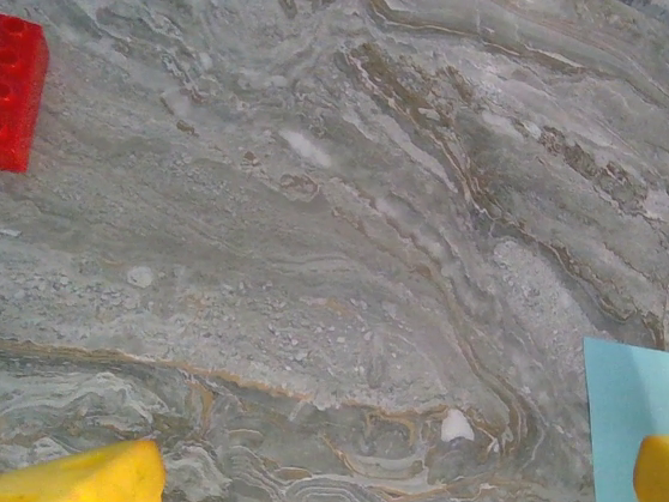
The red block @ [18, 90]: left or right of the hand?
Left
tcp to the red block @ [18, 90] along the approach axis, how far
0.141 m
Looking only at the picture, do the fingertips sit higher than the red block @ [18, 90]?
No
